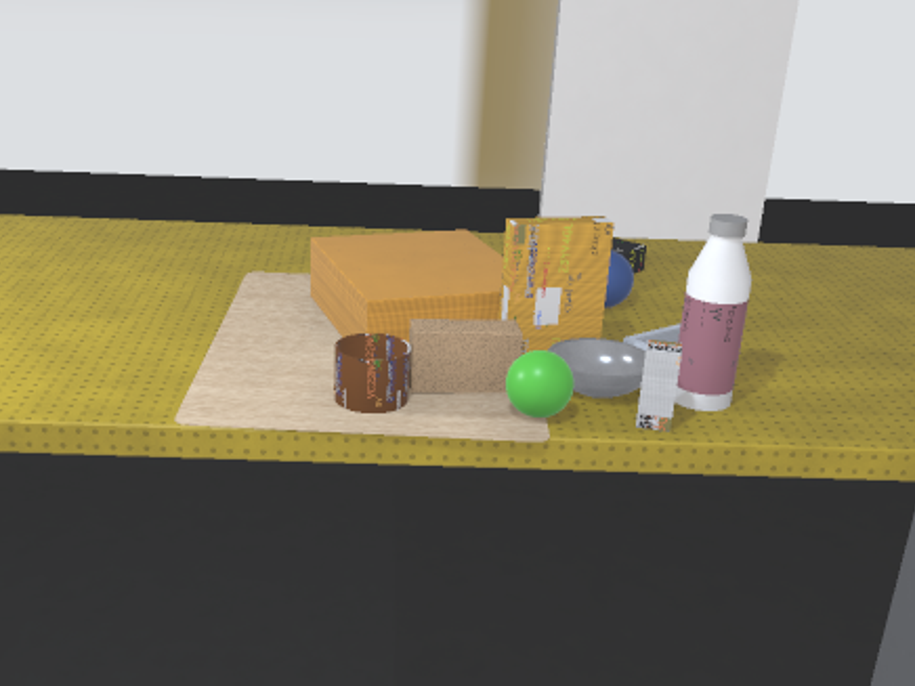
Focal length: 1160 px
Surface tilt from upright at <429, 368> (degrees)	0
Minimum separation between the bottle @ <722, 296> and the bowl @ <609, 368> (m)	0.018
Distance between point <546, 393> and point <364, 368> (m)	0.151
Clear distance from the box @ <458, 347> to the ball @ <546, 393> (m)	0.017
